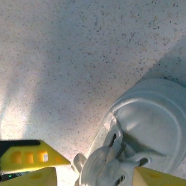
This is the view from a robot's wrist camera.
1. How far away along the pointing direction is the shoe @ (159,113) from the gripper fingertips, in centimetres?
About 6.7 cm
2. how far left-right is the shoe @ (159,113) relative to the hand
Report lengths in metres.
0.056 m to the right
